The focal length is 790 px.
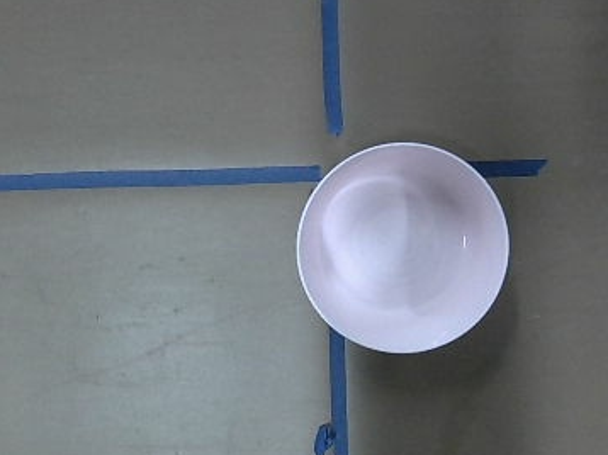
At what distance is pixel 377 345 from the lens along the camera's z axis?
447 millimetres

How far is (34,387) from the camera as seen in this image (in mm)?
505

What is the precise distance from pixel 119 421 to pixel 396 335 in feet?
0.619

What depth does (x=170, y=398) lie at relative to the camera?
502 mm

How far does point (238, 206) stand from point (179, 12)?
0.121 metres

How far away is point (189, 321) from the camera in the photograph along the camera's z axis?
0.497m

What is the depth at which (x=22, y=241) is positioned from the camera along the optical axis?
0.495 meters

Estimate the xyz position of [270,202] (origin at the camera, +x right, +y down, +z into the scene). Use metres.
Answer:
(-0.020, -0.015, 0.487)

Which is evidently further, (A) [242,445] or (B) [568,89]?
(A) [242,445]

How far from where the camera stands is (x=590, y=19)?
0.467m

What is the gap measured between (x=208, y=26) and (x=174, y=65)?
0.031 m

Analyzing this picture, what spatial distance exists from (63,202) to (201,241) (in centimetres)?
8.8

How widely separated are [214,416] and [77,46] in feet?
0.802

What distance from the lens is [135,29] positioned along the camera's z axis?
1.567ft

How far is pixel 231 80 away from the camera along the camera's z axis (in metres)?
0.479

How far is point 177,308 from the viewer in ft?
1.627

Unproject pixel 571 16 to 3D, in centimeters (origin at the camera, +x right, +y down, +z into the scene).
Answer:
(16.0, -12.6, 46.7)

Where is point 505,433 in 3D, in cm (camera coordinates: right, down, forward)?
(12.9, 13.2, 49.7)

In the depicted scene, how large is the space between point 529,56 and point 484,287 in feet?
0.468
